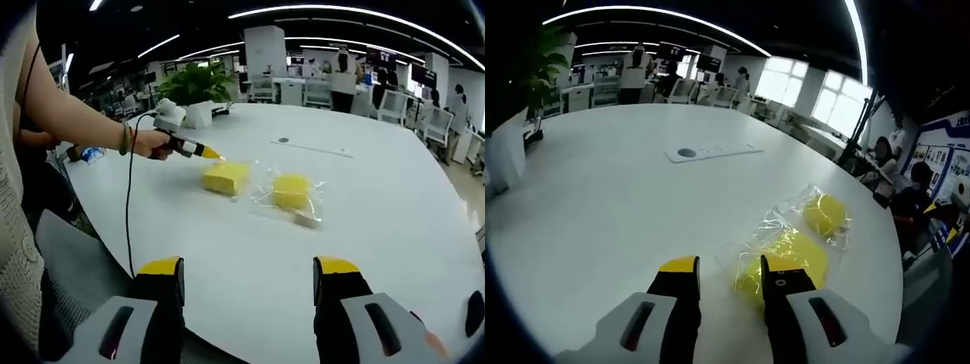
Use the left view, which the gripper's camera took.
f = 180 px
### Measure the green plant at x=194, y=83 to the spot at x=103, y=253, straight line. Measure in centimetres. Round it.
74 centimetres.

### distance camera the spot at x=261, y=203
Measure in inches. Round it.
15 inches.

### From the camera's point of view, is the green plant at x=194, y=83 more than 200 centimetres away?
No.

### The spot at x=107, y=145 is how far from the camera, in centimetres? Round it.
33 centimetres.

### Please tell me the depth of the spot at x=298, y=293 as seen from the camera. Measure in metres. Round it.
0.21 metres.

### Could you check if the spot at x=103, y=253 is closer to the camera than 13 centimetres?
No.

